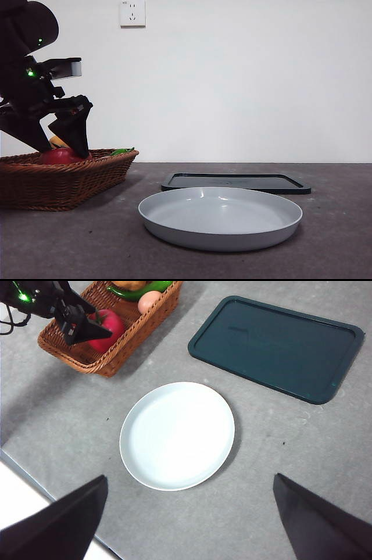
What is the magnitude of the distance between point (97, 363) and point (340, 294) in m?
0.45

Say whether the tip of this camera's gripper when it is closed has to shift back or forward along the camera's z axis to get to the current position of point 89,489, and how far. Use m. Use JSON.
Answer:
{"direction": "back", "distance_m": 0.018}

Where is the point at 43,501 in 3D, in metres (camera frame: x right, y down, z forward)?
(-0.238, 0.132, 0.426)

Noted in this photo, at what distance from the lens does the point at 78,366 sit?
456mm

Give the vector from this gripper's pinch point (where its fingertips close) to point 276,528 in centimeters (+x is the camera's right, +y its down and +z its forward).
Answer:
(10.7, 10.7, 20.8)

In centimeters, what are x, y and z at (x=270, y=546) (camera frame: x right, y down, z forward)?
(9.8, 15.6, 32.3)

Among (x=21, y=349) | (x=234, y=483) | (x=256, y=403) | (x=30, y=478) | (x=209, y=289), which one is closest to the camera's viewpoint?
(x=234, y=483)

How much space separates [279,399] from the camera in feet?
1.35

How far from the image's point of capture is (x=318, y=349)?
0.43m

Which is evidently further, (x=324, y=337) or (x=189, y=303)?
(x=189, y=303)

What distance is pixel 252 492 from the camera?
0.36m

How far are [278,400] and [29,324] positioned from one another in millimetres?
633

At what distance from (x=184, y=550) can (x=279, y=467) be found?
6.64 inches

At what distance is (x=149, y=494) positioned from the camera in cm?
38.8

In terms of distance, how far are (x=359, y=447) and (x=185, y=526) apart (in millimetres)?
256

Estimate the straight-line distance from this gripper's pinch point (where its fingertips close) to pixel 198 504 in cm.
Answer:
25.9

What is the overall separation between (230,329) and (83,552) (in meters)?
0.47

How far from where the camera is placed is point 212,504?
36.2cm

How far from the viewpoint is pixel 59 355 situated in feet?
1.58

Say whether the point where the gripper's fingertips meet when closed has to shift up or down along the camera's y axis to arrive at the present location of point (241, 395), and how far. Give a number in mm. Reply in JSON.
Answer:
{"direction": "up", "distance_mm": 70}

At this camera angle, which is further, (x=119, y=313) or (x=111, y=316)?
(x=119, y=313)

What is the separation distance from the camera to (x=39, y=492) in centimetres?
43.7

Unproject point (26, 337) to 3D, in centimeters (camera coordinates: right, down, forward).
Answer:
(-39.8, -19.9, 63.8)

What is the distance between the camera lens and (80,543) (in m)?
0.10

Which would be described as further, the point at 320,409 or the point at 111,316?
the point at 111,316

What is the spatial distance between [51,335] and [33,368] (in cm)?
9.6

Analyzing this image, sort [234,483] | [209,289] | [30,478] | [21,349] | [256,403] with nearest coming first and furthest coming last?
[234,483], [256,403], [30,478], [209,289], [21,349]
